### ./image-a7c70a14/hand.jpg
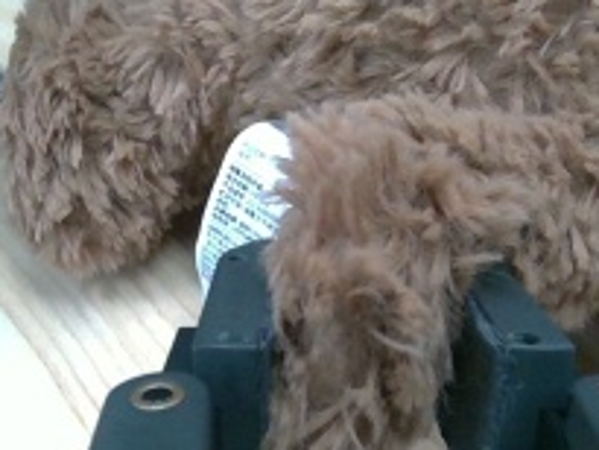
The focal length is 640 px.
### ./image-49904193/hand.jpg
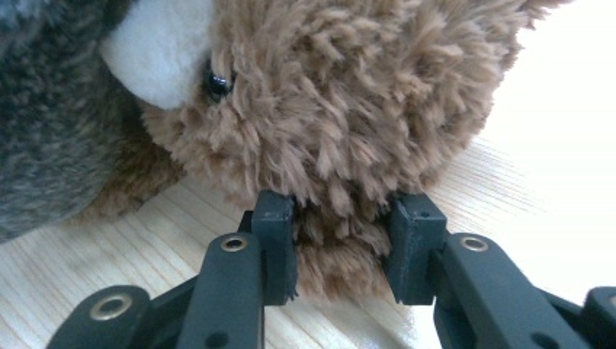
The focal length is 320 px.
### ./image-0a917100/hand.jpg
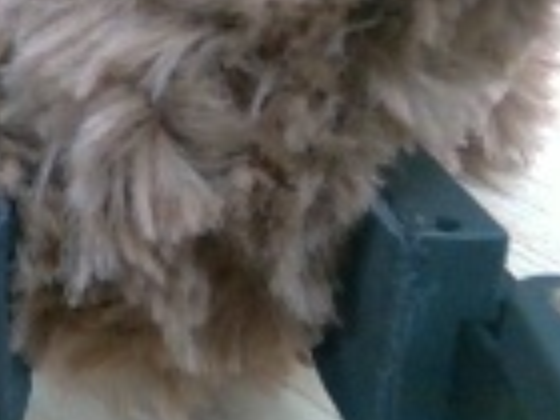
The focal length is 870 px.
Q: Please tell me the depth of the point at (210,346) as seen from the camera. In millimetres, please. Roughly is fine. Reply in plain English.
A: Roughly 85mm from the viewpoint.
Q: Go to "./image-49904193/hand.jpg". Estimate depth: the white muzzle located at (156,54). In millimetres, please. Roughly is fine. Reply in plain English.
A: I'd say 81mm.
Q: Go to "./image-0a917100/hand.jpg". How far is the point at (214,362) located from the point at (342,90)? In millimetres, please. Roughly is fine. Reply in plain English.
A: Around 28mm, point to point.
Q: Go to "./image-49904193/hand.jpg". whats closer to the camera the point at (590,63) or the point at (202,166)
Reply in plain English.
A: The point at (202,166) is the nearer one.
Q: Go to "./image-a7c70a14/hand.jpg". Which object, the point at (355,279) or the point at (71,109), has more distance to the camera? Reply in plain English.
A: I think the point at (71,109).
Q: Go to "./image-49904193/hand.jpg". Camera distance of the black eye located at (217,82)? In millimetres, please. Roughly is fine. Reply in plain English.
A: Around 72mm.
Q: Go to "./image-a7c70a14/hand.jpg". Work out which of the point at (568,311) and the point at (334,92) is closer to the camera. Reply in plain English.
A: Closer: the point at (568,311)
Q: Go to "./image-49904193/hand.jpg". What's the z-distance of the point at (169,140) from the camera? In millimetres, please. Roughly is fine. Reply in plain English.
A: 86mm from the camera.
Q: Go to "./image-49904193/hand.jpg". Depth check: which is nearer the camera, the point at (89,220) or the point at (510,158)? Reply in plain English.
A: That's the point at (510,158).
